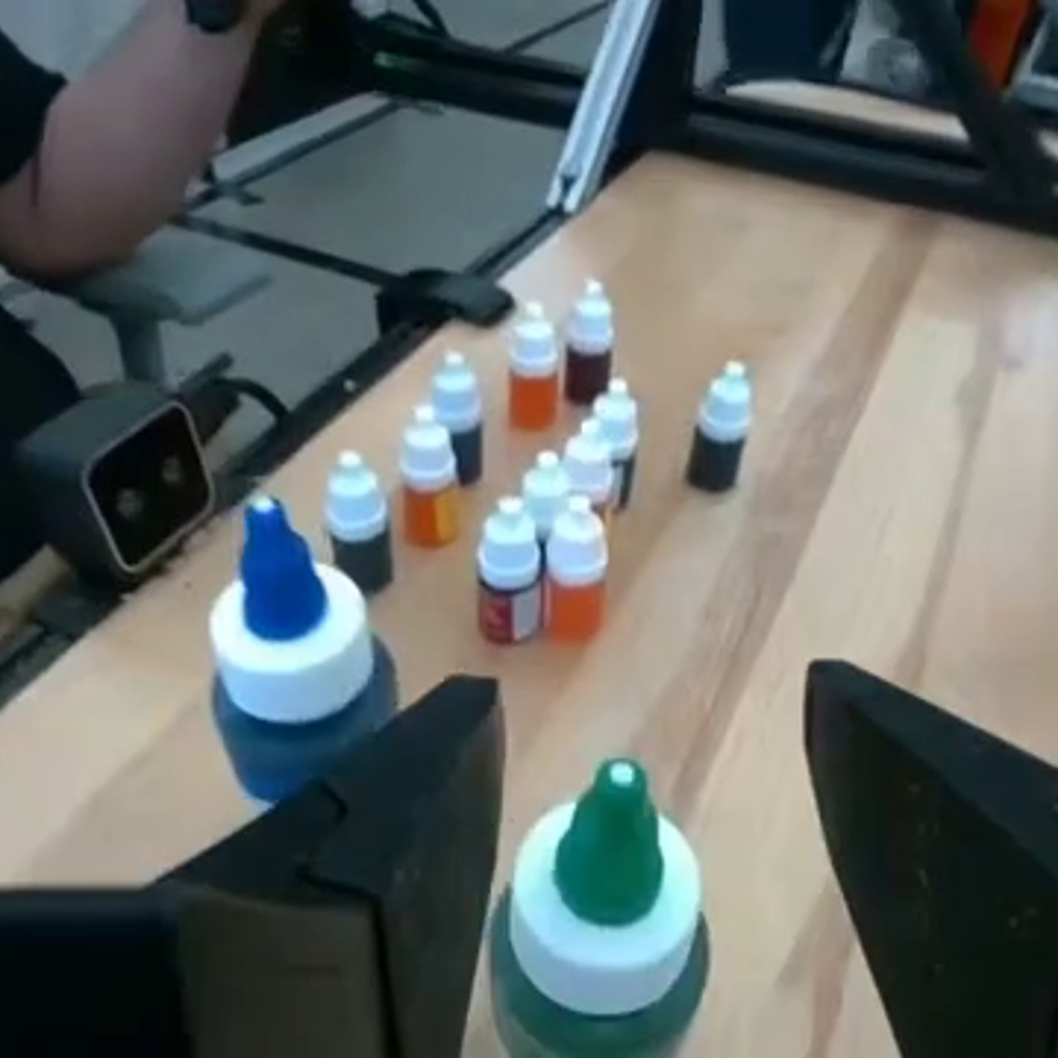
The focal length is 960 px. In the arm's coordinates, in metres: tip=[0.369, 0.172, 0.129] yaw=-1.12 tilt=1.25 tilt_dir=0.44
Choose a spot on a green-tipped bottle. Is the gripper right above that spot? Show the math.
Green-tipped bottle: at (598, 921)
Going straight down, the gripper lands at: (645, 796)
Offset right in the image ≈ -0.006 m
Offset up in the image ≈ -0.007 m
Image right, in the arm's axes = (cos(yaw), sin(yaw)) = (cos(-1.12), sin(-1.12)) = (0.436, -0.900)
Image up, in the arm's axes = (-sin(yaw), cos(yaw)) = (0.900, 0.436)
Move = offset right × image right + offset up × image up = -0.006 × (0.436, -0.900) + (-0.007) × (0.900, 0.436) = (-0.009, 0.002) m
Goal = tip + move = (0.369, 0.172) + (-0.009, 0.002) = (0.360, 0.174) m
Length of the move = √((-0.009)² + 0.002²) = 0.009 m
Lined up (within 0.02 m)? 0.009 < 0.02, so yes
